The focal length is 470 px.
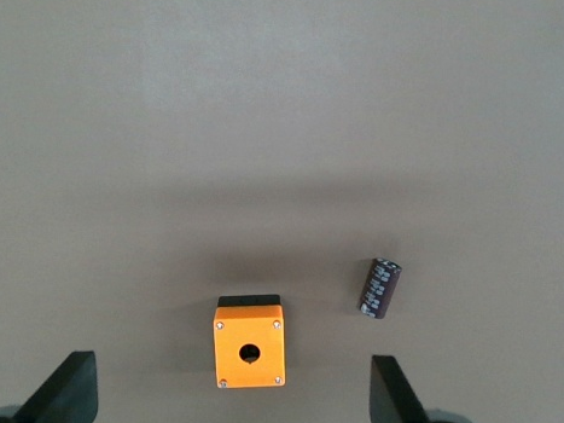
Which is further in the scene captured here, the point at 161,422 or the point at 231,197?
the point at 161,422

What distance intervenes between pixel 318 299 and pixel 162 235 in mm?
193

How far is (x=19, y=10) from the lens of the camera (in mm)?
459

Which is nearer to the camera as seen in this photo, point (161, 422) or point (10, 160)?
point (10, 160)

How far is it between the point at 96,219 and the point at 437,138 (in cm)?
38.6

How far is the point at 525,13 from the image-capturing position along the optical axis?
1.597 ft

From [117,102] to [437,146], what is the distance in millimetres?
348

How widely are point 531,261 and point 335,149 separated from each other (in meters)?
0.268

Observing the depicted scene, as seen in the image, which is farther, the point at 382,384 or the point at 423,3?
the point at 423,3

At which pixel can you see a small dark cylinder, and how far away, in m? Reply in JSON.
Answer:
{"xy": [381, 288], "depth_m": 0.525}

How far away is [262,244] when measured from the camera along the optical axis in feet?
1.736

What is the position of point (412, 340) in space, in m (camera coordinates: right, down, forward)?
(0.155, 0.153, 0.566)

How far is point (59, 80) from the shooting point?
47.6 centimetres

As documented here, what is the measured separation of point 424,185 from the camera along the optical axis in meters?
0.523

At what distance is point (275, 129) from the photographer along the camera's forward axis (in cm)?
50.0

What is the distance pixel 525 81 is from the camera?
0.503 m

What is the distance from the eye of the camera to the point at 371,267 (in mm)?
538

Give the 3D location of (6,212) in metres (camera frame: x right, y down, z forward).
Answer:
(-0.304, 0.001, 0.505)
